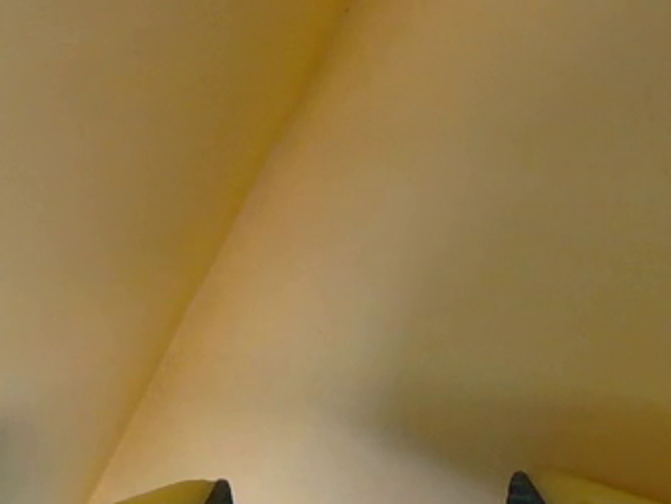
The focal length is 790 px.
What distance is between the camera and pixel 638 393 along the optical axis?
88 millimetres

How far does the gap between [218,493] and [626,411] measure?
47 millimetres

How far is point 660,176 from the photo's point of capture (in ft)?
0.28

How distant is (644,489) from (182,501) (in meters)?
0.05

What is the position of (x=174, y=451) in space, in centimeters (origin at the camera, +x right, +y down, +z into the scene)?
(-2.9, 3.6, 14.4)

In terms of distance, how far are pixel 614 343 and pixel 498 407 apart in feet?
0.06

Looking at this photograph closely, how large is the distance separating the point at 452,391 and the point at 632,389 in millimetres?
24

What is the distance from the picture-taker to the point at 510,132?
0.09 m

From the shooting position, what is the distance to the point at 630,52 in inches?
3.27

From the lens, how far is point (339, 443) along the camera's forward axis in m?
0.12

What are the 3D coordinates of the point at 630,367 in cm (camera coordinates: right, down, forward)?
(3.3, 1.3, 8.8)

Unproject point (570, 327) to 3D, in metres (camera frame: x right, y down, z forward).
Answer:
(0.028, 0.009, 0.092)

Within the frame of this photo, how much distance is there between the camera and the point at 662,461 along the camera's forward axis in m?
0.09

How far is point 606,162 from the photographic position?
86 millimetres

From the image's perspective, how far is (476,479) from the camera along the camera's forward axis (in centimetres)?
10.3

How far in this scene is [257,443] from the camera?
129 mm
